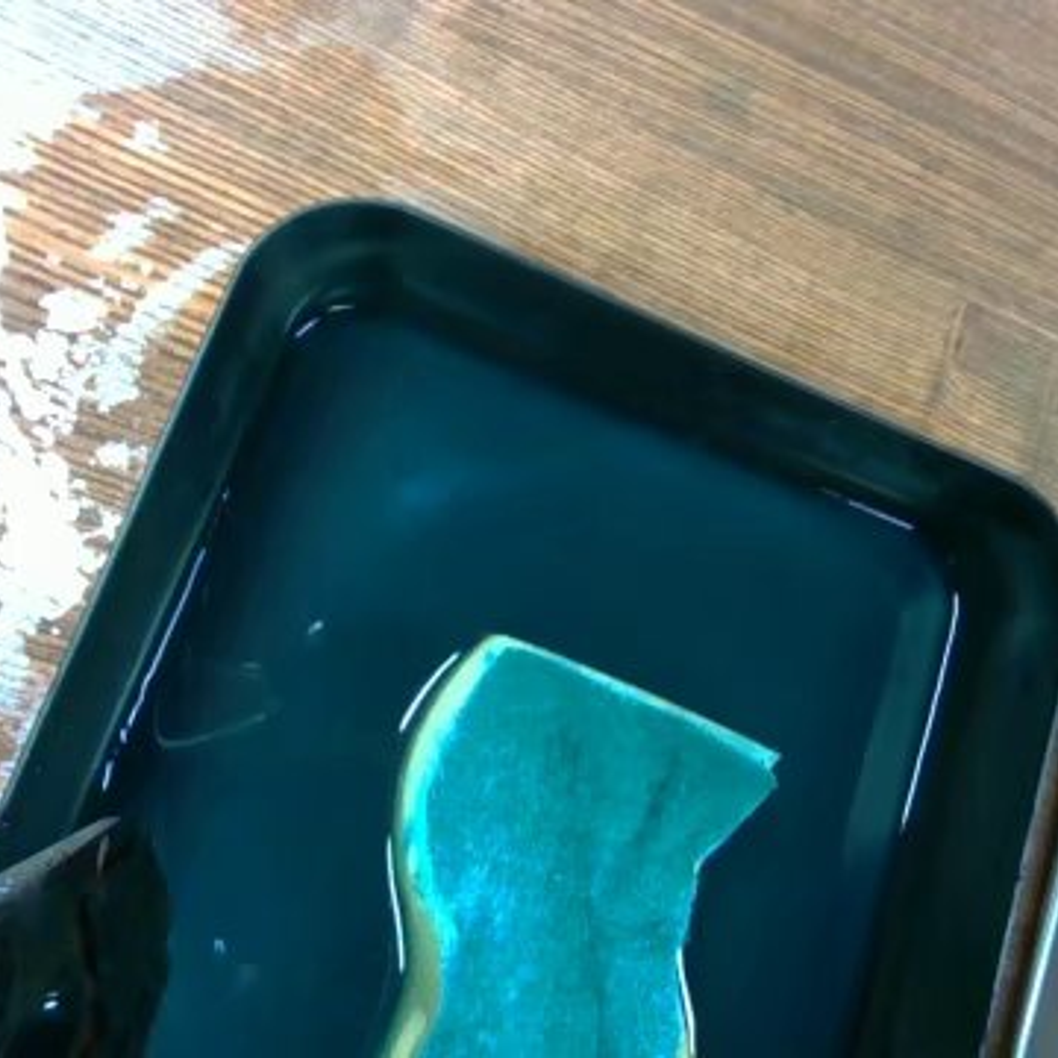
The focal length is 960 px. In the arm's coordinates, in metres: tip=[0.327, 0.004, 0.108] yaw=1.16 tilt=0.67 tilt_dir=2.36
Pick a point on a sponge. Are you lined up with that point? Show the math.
Sponge: at (571, 839)
Spot straight below the gripper: (502, 783)
Error right in the picture ≈ 0.014 m
Error up in the picture ≈ -0.011 m
Picture right, in the arm's axes = (cos(yaw), sin(yaw)) = (cos(1.16), sin(1.16)) = (0.399, 0.917)
Picture up, in the arm's axes = (-sin(yaw), cos(yaw)) = (-0.917, 0.399)
Move = error right · picture right + error up · picture up = 0.014 · (0.399, 0.917) + (-0.011) · (-0.917, 0.399) = (0.016, 0.008) m
Goal = tip + move = (0.327, 0.004) + (0.016, 0.008) = (0.343, 0.012) m
Distance to move = √(0.016² + 0.008²) = 0.018 m
Lined up (within 0.02 m)? 0.018 < 0.02, so yes
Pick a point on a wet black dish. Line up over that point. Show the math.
Wet black dish: at (662, 339)
Spot straight below the gripper: (502, 783)
Error right in the picture ≈ 0.029 m
Error up in the picture ≈ 0.087 m
Picture right, in the arm's axes = (cos(yaw), sin(yaw)) = (cos(1.16), sin(1.16)) = (0.399, 0.917)
Picture up, in the arm's axes = (-sin(yaw), cos(yaw)) = (-0.917, 0.399)
Move = error right · picture right + error up · picture up = 0.029 · (0.399, 0.917) + 0.087 · (-0.917, 0.399) = (-0.068, 0.061) m
Goal = tip + move = (0.327, 0.004) + (-0.068, 0.061) = (0.259, 0.065) m
Distance to move = √((-0.068)² + 0.061²) = 0.091 m
Lined up already (within 0.02 m)? 0.091 ≥ 0.02, so no
